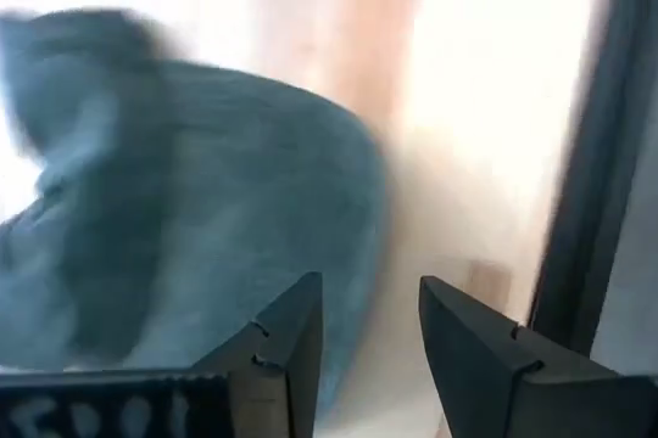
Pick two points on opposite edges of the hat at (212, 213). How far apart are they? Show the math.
True span ≈ 13.9 cm
Opposite edges: (37, 185), (385, 242)
Span in pixels = √((385 - 37)² + (242 - 185)²) = 353 px
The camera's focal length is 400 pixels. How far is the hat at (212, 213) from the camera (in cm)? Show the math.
Distance from the camera = focal length × true span / span in pixels = 400 × 13.9 / 353 = 15.8 cm
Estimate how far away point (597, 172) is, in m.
0.140
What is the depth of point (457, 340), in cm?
7.9
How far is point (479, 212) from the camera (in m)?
0.155
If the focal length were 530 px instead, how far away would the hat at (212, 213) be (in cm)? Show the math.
Distance from the camera = focal length × true span / span in pixels = 530 × 13.9 / 353 = 20.9 cm
